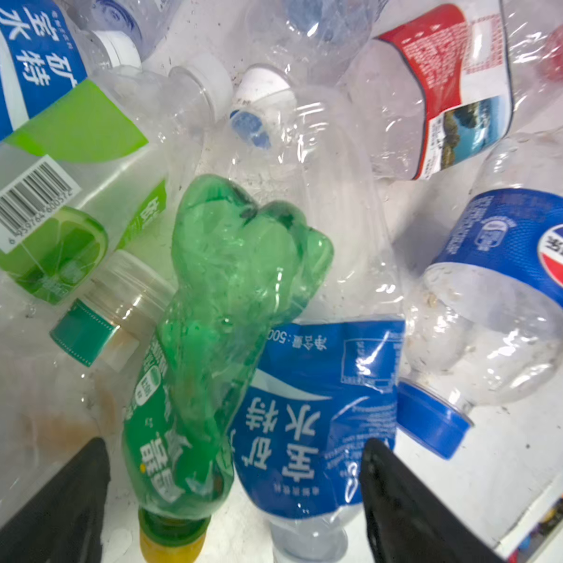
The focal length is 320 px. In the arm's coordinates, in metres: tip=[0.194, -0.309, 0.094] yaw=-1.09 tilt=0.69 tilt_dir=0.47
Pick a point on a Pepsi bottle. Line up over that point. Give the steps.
Pepsi bottle: at (517, 272)
Where the gripper would land: (234, 433)
Gap right in the image ≈ 0.122 m
Gap up in the image ≈ 0.059 m
Image right, in the arm's axes = (cos(yaw), sin(yaw)) = (cos(-1.09), sin(-1.09)) = (0.462, -0.887)
Image up, in the arm's axes = (-sin(yaw), cos(yaw)) = (0.887, 0.462)
Move = gap right · image right + gap up · image up = 0.122 · (0.462, -0.887) + 0.059 · (0.887, 0.462) = (0.109, -0.081) m
New position = tip + move = (0.194, -0.309) + (0.109, -0.081) = (0.303, -0.390) m
Distance to move = √(0.109² + (-0.081)²) = 0.136 m
Lined up already (within 0.02 m)? 0.136 ≥ 0.02, so no
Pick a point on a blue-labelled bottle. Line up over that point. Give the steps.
Blue-labelled bottle: at (312, 419)
Where the gripper would land: (234, 433)
Gap right in the image ≈ 0.030 m
Gap up in the image ≈ 0.006 m
Image right, in the arm's axes = (cos(yaw), sin(yaw)) = (cos(-1.09), sin(-1.09)) = (0.462, -0.887)
Image up, in the arm's axes = (-sin(yaw), cos(yaw)) = (0.887, 0.462)
Move = gap right · image right + gap up · image up = 0.030 · (0.462, -0.887) + 0.006 · (0.887, 0.462) = (0.019, -0.024) m
New position = tip + move = (0.194, -0.309) + (0.019, -0.024) = (0.213, -0.333) m
Distance to move = √(0.019² + (-0.024)²) = 0.031 m
Lined up already (within 0.02 m)? 0.031 ≥ 0.02, so no
